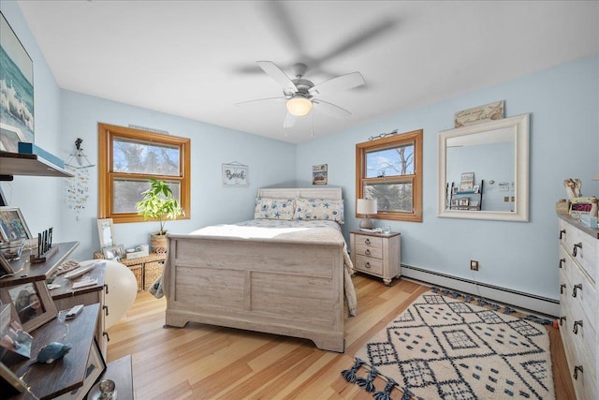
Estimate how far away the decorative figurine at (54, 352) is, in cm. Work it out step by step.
Endpoints: (36, 361), (71, 346)
True span ~ 11.6 cm
Apparent span = sqrt((71 - 36)**2 + (361 - 346)**2) = 38 px
Focal length ~ 220 px
Distance = focal length * true span / apparent span = 220 * 11.6 / 38 = 67.2 cm
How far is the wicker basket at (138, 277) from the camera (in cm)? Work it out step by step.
Endpoints: (131, 265), (142, 290)
True span ~ 33.8 cm
Apparent span = sqrt((142 - 131)**2 + (290 - 265)**2) = 27 px
Distance = focal length * true span / apparent span = 220 * 33.8 / 27 = 275.4 cm
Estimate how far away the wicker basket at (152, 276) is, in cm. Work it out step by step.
Endpoints: (148, 262), (148, 290)
True span ~ 35.0 cm
Apparent span = 290 - 262 = 28 px
Distance = focal length * true span / apparent span = 220 * 35.0 / 28 = 275.0 cm
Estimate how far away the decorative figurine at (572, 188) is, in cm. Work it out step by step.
Endpoints: (571, 177), (571, 198)
True span ~ 16.8 cm
Apparent span = 198 - 177 = 21 px
Distance = focal length * true span / apparent span = 220 * 16.8 / 21 = 176.0 cm
